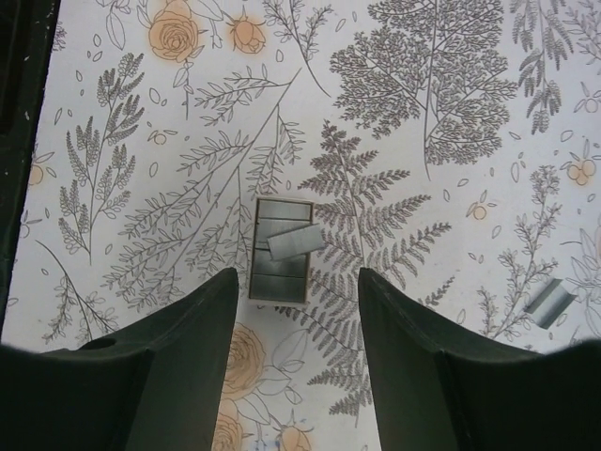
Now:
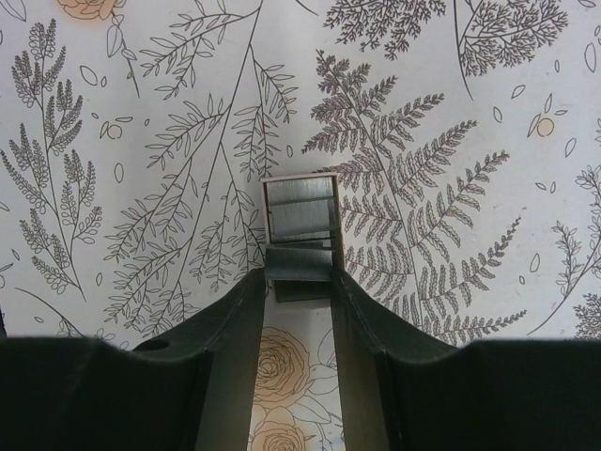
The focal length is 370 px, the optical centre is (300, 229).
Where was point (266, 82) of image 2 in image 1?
[283, 132]
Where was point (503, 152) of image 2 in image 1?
[447, 224]
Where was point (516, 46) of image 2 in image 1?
[465, 151]
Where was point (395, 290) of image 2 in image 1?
[348, 314]
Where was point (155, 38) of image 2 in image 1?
[211, 83]
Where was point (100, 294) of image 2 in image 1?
[104, 262]
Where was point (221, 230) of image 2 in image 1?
[220, 233]
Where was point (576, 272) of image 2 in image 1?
[492, 331]
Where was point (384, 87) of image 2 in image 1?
[368, 156]
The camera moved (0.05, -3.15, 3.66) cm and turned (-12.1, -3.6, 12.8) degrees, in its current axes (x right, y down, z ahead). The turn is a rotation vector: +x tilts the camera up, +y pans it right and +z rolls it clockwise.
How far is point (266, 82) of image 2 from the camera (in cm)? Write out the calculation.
Same point in image 1: (283, 132)
Lens distortion: small
With the camera's turn undone = (283, 132) rotated by (12.1, 3.6, -12.8) degrees = (274, 48)
Disparity in y = 48 - 82 = -34 px
Pixels from centre = 48 - 229 = -181 px
Depth = (focal length * move down - pixels from centre * move ahead) / disparity = (370 * (-3.15) - (-181) * 3.66) / (-34) = (-1165.5 - (-662.46)) / (-34) = -503.04 / (-34) = 14.8 cm
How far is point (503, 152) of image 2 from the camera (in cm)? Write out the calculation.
Same point in image 1: (447, 224)
Lens distortion: small
With the camera's turn undone = (447, 224) rotated by (12.1, 3.6, -12.8) degrees = (466, 106)
Disparity in y = 106 - 152 = -46 px
Pixels from centre = 106 - 229 = -123 px
Depth = (focal length * move down - pixels from centre * move ahead) / disparity = (370 * (-3.15) - (-123) * 3.66) / (-46) = (-1165.5 - (-450.18)) / (-46) = -715.32 / (-46) = 15.6 cm
